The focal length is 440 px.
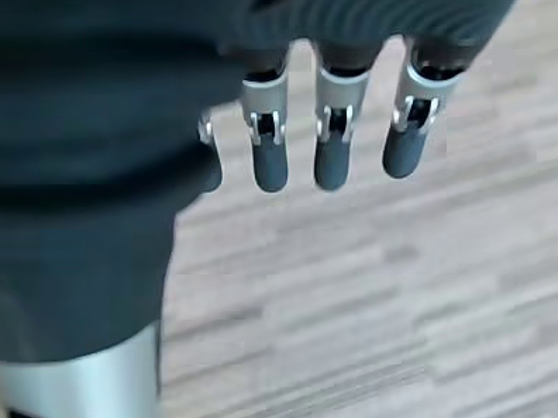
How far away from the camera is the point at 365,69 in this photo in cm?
13.8

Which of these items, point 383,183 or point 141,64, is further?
point 383,183

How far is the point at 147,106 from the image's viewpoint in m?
0.052

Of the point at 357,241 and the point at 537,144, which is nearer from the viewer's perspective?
the point at 357,241

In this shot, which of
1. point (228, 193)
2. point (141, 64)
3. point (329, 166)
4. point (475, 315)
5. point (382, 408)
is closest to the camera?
point (141, 64)

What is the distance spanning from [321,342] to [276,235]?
7.74 inches

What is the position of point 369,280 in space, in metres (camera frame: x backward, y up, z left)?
(-0.706, -0.114, -0.143)

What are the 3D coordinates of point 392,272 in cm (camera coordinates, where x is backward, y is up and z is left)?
(-71.8, -10.2, -18.0)

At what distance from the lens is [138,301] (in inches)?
3.60

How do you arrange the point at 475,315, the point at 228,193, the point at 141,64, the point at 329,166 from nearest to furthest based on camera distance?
the point at 141,64
the point at 329,166
the point at 475,315
the point at 228,193

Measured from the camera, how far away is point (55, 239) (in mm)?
52

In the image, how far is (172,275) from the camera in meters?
0.691

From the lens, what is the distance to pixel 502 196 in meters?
0.823

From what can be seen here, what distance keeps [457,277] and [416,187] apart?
0.182 metres

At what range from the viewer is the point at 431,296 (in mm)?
697

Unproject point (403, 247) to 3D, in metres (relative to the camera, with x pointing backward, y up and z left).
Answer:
(-0.747, -0.065, -0.204)

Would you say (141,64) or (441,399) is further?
(441,399)

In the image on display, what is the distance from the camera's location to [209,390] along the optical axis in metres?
0.588

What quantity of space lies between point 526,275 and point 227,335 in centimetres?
48.1

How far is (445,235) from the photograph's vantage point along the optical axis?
766mm

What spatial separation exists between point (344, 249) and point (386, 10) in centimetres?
69.1

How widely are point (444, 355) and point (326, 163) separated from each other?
0.573 metres

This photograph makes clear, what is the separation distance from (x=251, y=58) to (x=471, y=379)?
658mm
